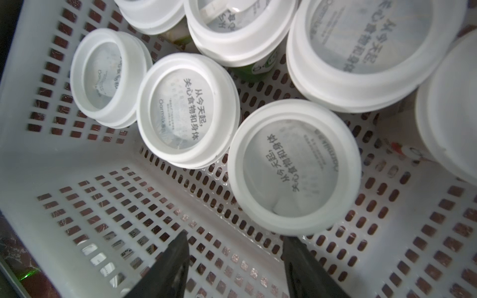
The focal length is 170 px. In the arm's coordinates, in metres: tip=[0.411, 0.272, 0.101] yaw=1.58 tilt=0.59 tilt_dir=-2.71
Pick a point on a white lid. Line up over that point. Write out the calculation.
White lid: pixel (295, 160)
Spot straight below the gripper: (235, 241)
Error right in the image ≈ 0.033 m
Error up in the image ≈ 0.043 m
Image right, in the arm's axes = (cos(yaw), sin(yaw)) = (cos(1.58), sin(1.58)) = (-0.009, 1.000)
Image up, in the arm's axes = (-sin(yaw), cos(yaw)) = (-1.000, -0.009)
Move = error right * image right + error up * image up = 0.033 * (-0.009, 1.000) + 0.043 * (-1.000, -0.009) = (-0.043, 0.033) m
New position = tip + move = (0.411, 0.272) + (-0.043, 0.033) = (0.368, 0.305) m
Length of the move = sqrt((-0.043)^2 + 0.033^2) = 0.054 m
Lined up before the move (within 0.02 m)? 0.054 >= 0.02, so no
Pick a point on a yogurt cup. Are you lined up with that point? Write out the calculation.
Yogurt cup: pixel (189, 103)
Spot straight below the gripper: (235, 241)
Error right in the image ≈ -0.033 m
Error up in the image ≈ 0.077 m
Image right, in the arm's axes = (cos(yaw), sin(yaw)) = (cos(1.58), sin(1.58)) = (-0.009, 1.000)
Image up, in the arm's axes = (-sin(yaw), cos(yaw)) = (-1.000, -0.009)
Move = error right * image right + error up * image up = -0.033 * (-0.009, 1.000) + 0.077 * (-1.000, -0.009) = (-0.077, -0.034) m
New position = tip + move = (0.411, 0.272) + (-0.077, -0.034) = (0.334, 0.238) m
Length of the move = sqrt((-0.077)^2 + (-0.034)^2) = 0.084 m
Lined up (within 0.02 m)? 0.084 >= 0.02, so no
